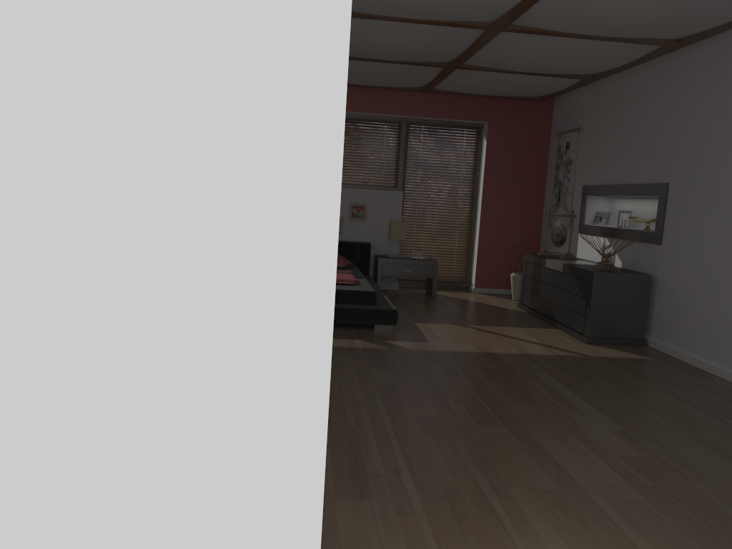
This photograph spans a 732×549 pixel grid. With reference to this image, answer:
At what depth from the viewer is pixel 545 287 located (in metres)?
6.28

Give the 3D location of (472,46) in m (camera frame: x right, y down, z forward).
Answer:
(0.86, -1.85, 5.14)

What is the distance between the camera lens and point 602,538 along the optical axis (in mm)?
2146

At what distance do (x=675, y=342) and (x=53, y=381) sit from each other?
15.9 ft

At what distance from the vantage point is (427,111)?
762 cm

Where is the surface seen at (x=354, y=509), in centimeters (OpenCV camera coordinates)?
(-4, 83, 224)

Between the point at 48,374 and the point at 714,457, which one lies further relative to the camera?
the point at 714,457

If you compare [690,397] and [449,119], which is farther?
[449,119]

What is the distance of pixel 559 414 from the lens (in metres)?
3.43

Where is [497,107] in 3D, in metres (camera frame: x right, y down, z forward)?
(1.60, -2.03, 7.70)

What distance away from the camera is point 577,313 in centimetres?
554

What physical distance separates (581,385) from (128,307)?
3360mm

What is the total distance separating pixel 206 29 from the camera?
4.04 ft

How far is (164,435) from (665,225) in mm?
4919

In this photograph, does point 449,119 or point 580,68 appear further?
point 449,119

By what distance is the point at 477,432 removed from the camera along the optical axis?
3.07 meters

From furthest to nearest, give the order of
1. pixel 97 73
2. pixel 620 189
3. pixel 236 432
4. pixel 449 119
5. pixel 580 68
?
1. pixel 449 119
2. pixel 620 189
3. pixel 580 68
4. pixel 236 432
5. pixel 97 73

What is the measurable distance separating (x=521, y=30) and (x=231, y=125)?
3881 millimetres

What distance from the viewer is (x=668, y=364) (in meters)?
4.73

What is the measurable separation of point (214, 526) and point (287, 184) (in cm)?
75

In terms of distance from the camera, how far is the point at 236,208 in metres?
1.28

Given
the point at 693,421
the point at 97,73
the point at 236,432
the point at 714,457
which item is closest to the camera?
the point at 97,73

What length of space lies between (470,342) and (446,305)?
1746mm
